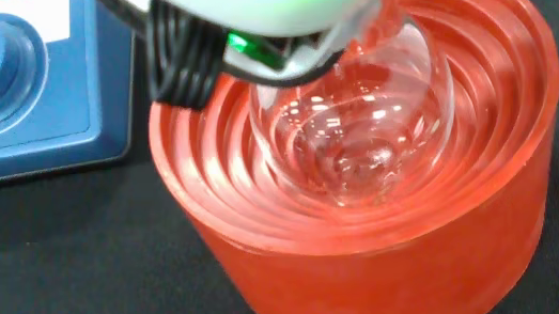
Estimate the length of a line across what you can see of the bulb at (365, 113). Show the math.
Real span ≈ 4.7 cm
Edge pixels: (281, 177), (444, 55)
Apparent span = √((444 − 281)² + (177 − 55)²) = 204 px
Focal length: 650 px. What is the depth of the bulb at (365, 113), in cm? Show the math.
Distance = focal length × real span / apparent span = 650 × 4.7 / 204 = 15.0 cm
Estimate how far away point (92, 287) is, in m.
0.19
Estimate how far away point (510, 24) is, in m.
0.15
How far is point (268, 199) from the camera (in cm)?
15.4
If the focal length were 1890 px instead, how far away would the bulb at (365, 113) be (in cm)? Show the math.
Distance = focal length × real span / apparent span = 1890 × 4.7 / 204 = 43.5 cm
